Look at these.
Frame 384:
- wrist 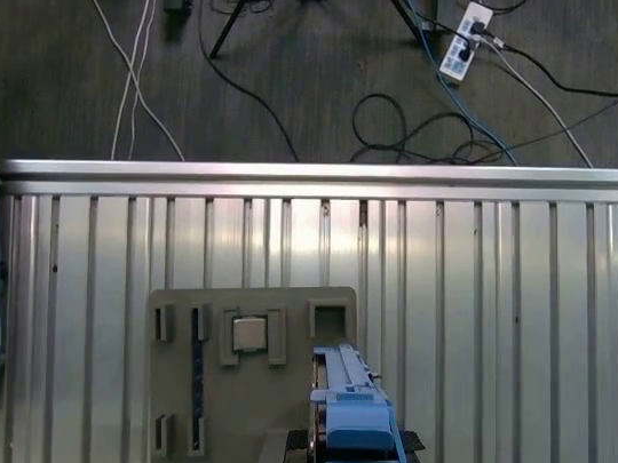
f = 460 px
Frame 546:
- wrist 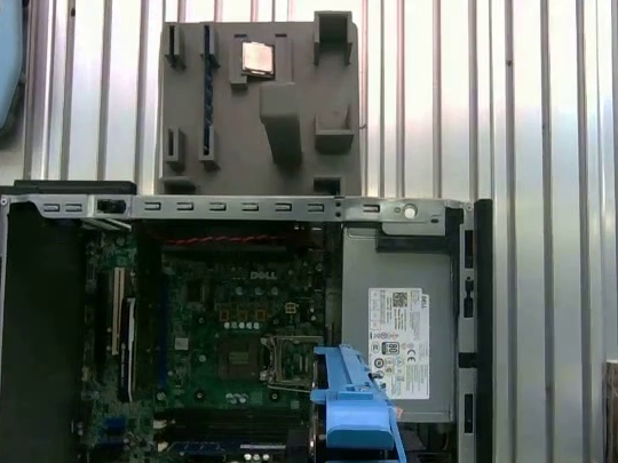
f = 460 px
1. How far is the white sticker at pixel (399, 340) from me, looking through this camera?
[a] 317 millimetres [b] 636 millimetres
[a] 317 millimetres
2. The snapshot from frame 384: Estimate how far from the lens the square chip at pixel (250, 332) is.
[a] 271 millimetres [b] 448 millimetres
[b] 448 millimetres
